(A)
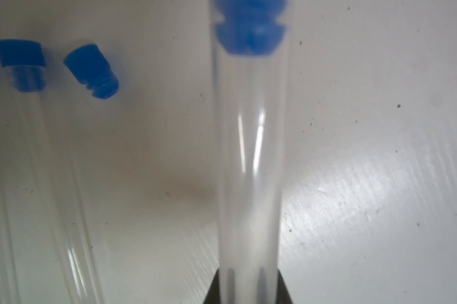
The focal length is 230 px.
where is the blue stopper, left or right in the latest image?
Left
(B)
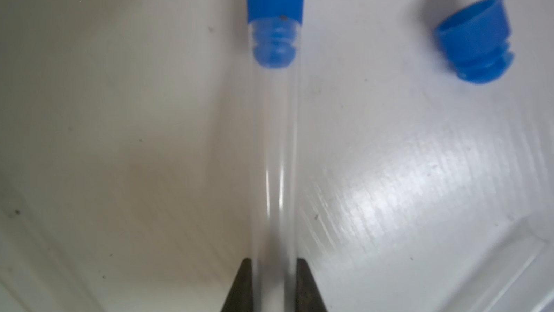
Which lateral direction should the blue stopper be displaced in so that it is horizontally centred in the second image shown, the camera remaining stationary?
Left
